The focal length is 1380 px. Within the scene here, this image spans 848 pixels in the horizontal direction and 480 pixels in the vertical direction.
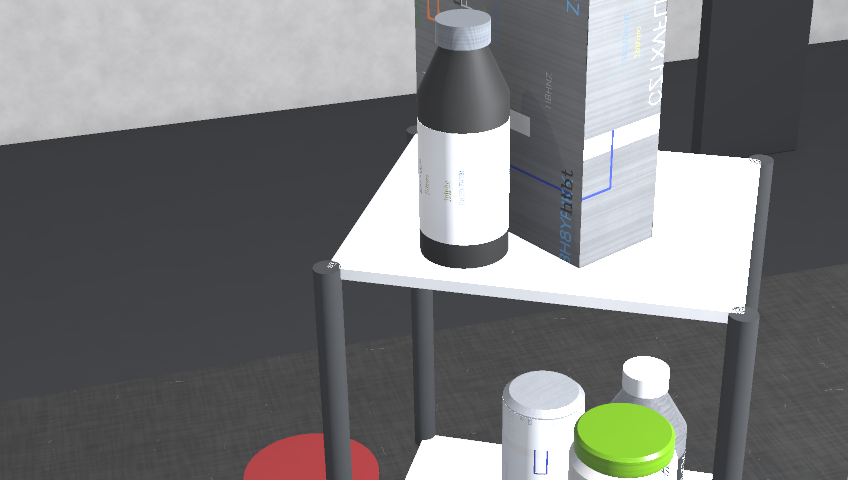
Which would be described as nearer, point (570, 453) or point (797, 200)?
point (570, 453)

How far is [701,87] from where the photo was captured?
3178mm

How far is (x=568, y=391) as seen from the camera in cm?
88.3

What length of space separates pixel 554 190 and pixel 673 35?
3.165 metres

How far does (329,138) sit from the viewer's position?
11.244 feet

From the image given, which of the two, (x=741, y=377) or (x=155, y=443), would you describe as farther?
(x=155, y=443)

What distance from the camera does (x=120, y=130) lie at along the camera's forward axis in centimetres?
349.8

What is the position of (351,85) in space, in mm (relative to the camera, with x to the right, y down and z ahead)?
(-191, -407, 3621)

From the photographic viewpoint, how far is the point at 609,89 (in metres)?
0.734

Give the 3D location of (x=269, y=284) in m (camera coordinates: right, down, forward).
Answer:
(-0.312, 0.090, 2.780)

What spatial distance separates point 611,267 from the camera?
2.539ft

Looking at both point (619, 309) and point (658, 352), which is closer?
point (619, 309)

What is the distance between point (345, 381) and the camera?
81.3cm

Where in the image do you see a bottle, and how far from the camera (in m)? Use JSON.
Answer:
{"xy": [463, 146], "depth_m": 0.740}

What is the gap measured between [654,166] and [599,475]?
190 millimetres

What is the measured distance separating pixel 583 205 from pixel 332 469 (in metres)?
0.229

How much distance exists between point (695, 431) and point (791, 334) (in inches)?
7.00

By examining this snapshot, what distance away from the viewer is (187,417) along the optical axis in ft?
3.640
